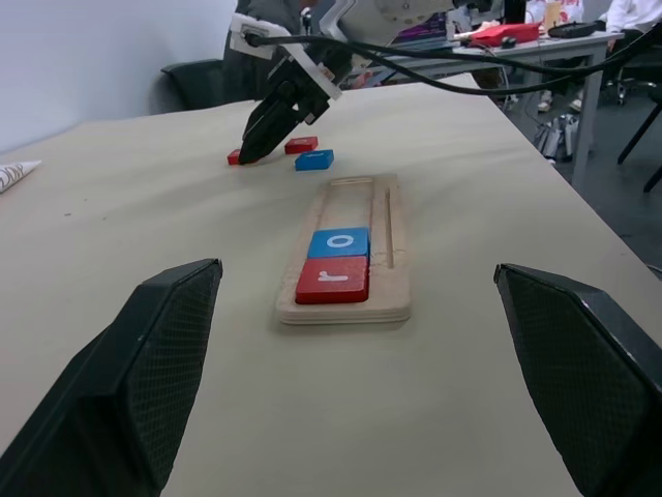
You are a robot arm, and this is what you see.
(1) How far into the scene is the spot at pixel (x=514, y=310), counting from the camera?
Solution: about 94 mm
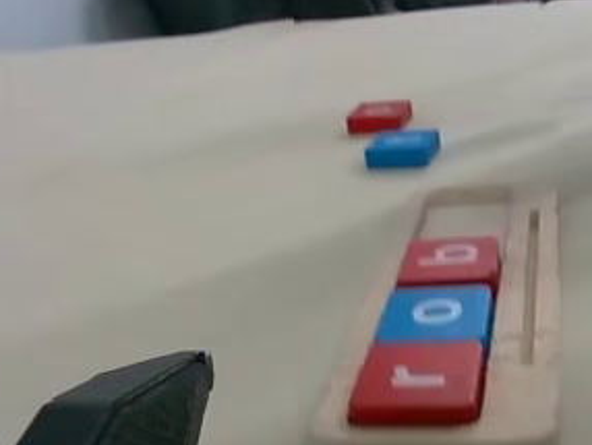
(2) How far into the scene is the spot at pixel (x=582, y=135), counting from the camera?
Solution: about 376 mm
